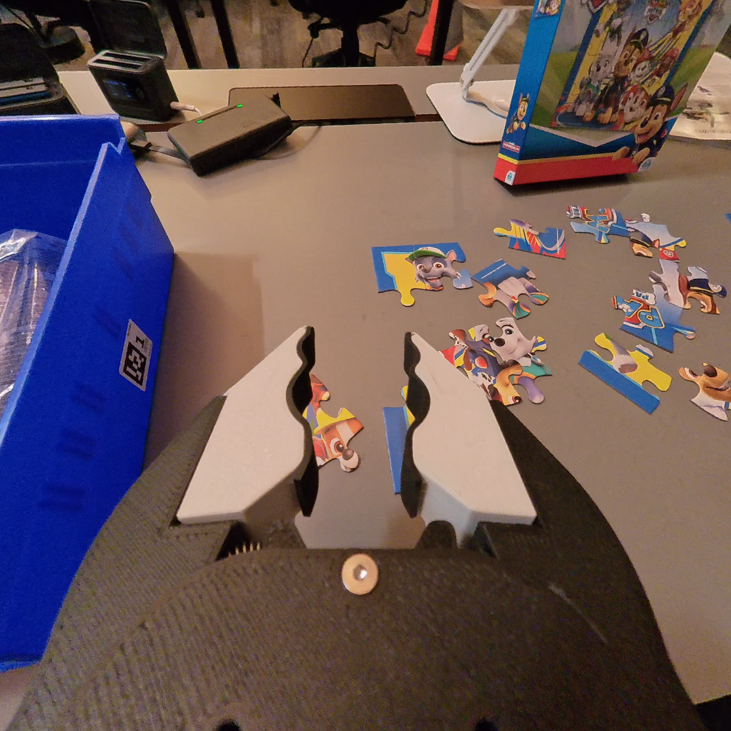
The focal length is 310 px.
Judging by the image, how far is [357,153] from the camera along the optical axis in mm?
379

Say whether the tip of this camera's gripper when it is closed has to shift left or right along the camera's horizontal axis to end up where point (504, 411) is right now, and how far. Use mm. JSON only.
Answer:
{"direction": "right", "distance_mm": 40}

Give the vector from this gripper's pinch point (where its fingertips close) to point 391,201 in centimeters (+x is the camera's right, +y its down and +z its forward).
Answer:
(2.9, -16.6, 18.5)

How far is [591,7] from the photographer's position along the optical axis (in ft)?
0.83

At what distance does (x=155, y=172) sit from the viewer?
1.127 ft

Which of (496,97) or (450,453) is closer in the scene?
(450,453)

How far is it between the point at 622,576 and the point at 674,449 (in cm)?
24.0

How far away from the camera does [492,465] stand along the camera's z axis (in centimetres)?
7.3

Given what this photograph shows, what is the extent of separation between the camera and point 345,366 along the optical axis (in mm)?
239

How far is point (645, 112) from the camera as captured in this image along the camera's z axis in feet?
1.04

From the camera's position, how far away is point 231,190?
33.5 centimetres

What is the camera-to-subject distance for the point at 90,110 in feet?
1.30

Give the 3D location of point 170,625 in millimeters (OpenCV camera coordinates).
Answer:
(-28, 38, 44)

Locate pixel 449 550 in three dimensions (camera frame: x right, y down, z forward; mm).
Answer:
(15, 33, 54)

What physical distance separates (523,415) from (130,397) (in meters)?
0.27

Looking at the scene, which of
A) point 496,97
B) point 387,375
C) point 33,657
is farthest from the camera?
point 496,97

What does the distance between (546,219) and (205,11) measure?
3.71m

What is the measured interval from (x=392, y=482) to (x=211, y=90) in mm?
576

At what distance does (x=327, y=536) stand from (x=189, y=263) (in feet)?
0.85

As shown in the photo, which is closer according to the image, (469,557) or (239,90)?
(469,557)

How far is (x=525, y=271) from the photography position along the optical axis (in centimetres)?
29.4

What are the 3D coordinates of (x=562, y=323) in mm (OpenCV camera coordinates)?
(173, -37, 268)

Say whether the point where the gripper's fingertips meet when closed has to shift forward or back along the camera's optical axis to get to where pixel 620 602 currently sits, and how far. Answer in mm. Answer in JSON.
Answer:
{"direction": "back", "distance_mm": 102}

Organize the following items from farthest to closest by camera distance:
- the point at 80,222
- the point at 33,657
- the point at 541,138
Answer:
the point at 541,138 > the point at 80,222 > the point at 33,657

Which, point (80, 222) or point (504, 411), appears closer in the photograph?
point (504, 411)

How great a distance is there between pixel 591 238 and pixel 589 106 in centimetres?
12.4

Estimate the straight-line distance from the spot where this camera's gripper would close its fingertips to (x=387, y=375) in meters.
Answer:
0.09
